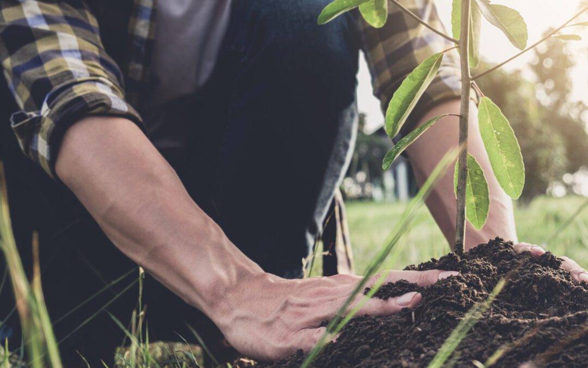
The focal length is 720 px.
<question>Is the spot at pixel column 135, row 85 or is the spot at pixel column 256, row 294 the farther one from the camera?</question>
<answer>the spot at pixel column 135, row 85</answer>
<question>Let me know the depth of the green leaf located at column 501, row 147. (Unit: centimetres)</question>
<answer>57.7 cm</answer>
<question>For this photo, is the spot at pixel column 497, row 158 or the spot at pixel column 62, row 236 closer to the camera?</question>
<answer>the spot at pixel column 497, row 158</answer>
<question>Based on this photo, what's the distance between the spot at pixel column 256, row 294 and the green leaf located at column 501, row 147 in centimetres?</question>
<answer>23.9 cm</answer>
